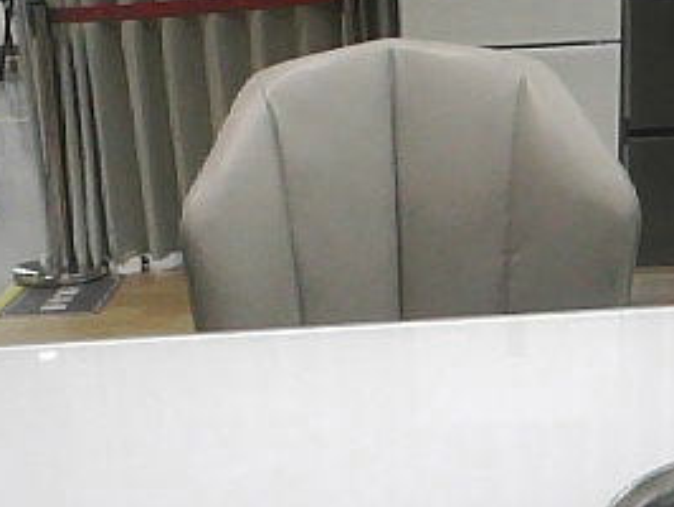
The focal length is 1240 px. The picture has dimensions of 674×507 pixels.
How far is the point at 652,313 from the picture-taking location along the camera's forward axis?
0.891 metres

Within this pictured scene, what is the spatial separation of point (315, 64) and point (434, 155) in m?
0.163

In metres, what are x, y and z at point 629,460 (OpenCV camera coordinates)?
(0.155, 0.109, 0.648)

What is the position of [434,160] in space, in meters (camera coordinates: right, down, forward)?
(0.106, -0.100, 1.357)

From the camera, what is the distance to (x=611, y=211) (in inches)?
49.30

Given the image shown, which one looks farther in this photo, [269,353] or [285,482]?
[269,353]

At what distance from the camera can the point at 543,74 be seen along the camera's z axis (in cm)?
135.9

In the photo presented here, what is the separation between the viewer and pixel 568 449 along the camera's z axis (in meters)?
0.664

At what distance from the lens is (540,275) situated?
1306mm

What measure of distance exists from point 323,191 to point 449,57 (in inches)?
8.11

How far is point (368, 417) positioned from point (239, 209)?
57.2cm

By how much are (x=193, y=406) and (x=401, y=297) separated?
63.5 centimetres

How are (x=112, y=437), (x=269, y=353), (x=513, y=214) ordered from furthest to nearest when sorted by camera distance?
(x=513, y=214) > (x=269, y=353) > (x=112, y=437)

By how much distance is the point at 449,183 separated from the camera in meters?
1.351

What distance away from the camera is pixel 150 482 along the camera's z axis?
0.656 metres

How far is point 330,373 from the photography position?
0.806 meters

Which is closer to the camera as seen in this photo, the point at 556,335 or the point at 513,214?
the point at 556,335

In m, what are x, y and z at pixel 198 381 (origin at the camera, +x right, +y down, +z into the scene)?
(-0.089, 0.083, 0.804)

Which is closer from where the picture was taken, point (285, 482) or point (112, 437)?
point (285, 482)

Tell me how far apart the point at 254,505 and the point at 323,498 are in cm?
3.5

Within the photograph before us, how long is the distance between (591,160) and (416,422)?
2.080 ft

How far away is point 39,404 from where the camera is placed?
2.555ft

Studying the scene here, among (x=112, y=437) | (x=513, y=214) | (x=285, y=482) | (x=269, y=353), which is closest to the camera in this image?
(x=285, y=482)
